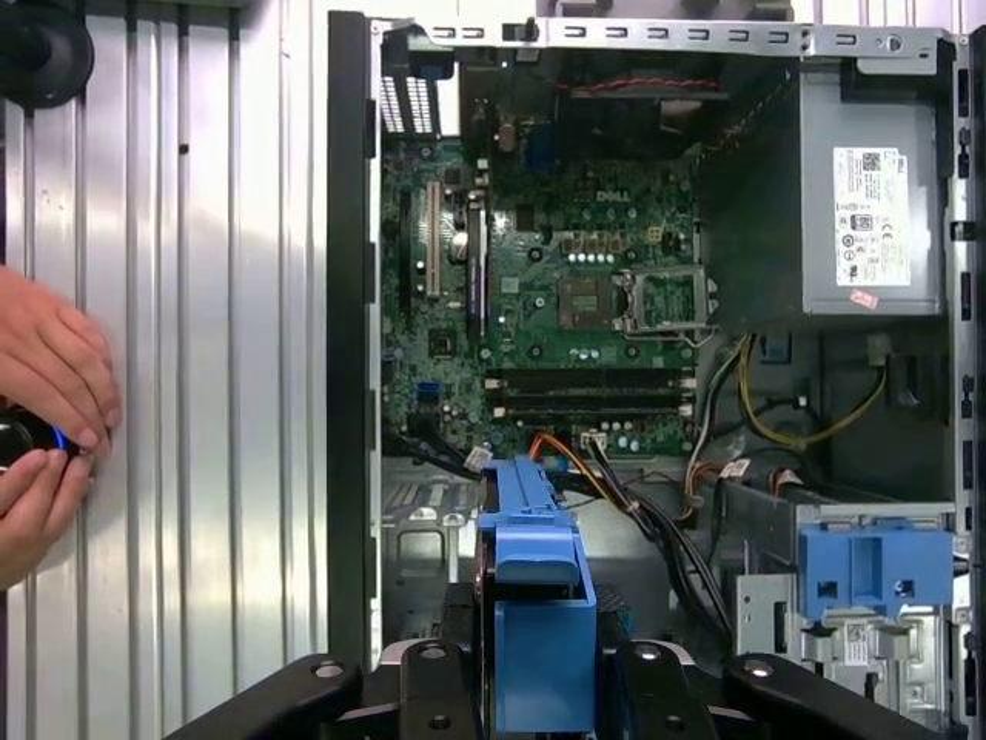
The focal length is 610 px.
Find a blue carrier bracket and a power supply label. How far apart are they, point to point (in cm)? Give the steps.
Blue carrier bracket: at (546, 594), depth ≈ 12.9 cm
Power supply label: at (868, 176), depth ≈ 34.0 cm
Offset across the image ≈ 25.6 cm
Depth offset = 34.0 − 12.9 = 21.1 cm
Distance = √(offset across the image² + depth offset²) = √(25.6² + 21.1²) = 33.2 cm
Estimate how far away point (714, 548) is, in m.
0.41
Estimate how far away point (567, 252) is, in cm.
47.4
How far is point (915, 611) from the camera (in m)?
0.33
